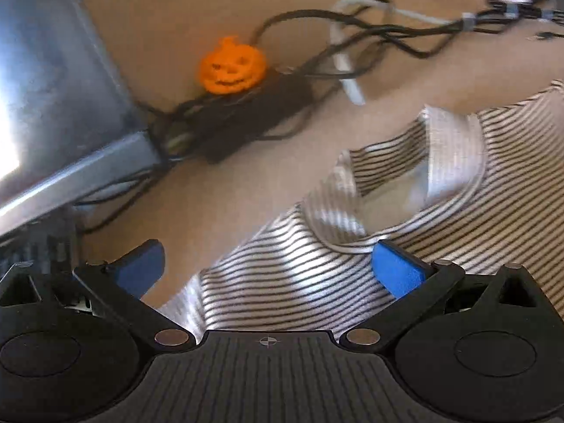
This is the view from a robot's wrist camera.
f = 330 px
Query: Please work out how wide the orange plush pumpkin located at (x=233, y=68) is.
Result: About 56mm.
Query: Checking: how far is the orange plush pumpkin located at (x=233, y=68) from my camera right now?
Result: Somewhere near 274mm.
Query: Give me the depth of the dark monitor located at (x=30, y=121).
Result: Somewhere near 125mm.
